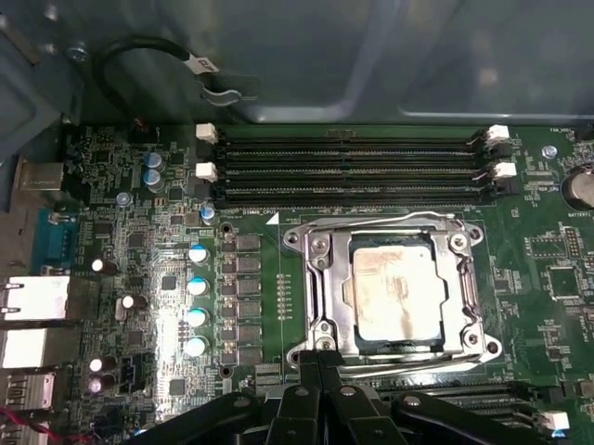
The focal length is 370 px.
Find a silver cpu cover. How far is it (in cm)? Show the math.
Location: (393, 298)
Edge pixels: (385, 218), (395, 372)
Size in pixels = √((395 − 385)² + (372 − 218)²) = 154 px
Actual size ≈ 7.3 cm
Distance from the camera = focal length × actual size / size in pixels = 370 × 7.3 / 154 = 17.5 cm
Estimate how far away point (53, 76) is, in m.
0.13
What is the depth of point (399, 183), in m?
0.19
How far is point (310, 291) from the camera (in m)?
0.17
